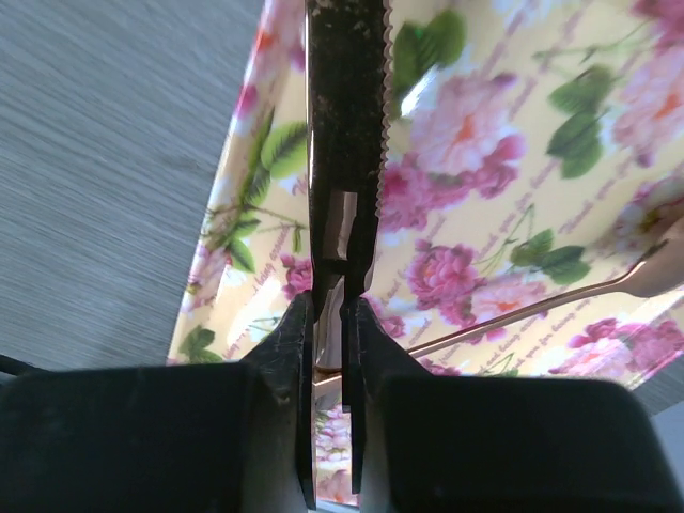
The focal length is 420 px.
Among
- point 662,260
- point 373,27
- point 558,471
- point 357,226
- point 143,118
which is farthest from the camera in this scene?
point 662,260

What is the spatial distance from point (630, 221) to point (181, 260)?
180 millimetres

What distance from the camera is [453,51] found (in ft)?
0.408

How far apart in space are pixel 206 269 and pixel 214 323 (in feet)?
0.131

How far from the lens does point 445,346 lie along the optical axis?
0.661 feet

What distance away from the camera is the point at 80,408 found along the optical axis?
0.032 meters

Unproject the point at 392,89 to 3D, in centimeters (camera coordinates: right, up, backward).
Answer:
(1.5, 5.2, -13.0)

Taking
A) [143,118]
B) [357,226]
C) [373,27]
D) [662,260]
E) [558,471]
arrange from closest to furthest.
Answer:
1. [558,471]
2. [373,27]
3. [357,226]
4. [143,118]
5. [662,260]

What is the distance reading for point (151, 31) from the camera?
0.123 meters

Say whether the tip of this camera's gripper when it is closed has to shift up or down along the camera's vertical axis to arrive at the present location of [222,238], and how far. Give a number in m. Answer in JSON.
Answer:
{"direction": "up", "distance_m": 0.024}

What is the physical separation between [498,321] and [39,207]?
19.6cm

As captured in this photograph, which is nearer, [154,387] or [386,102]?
[154,387]

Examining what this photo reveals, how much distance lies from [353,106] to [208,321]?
132 mm

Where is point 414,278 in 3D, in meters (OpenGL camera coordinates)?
(0.030, -0.009, -0.176)

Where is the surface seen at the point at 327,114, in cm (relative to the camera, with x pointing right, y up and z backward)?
(-0.4, 3.3, -9.6)

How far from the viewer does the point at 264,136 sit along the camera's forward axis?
0.137 m

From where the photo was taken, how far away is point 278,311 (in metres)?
0.186

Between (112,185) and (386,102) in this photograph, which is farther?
(112,185)

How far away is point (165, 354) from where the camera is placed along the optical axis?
207 mm

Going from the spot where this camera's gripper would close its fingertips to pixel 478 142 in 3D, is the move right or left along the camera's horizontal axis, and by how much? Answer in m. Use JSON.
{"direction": "right", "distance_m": 0.048}

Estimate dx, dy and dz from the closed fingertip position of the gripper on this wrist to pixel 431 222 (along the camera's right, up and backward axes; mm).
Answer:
(36, 31, -10)

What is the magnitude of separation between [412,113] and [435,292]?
7.8 cm

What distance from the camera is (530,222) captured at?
0.160 m

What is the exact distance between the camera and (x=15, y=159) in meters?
0.146

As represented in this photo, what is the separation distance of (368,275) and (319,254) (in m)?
0.017

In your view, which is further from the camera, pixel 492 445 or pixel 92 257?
pixel 92 257

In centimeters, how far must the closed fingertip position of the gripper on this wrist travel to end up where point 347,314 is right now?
2.2
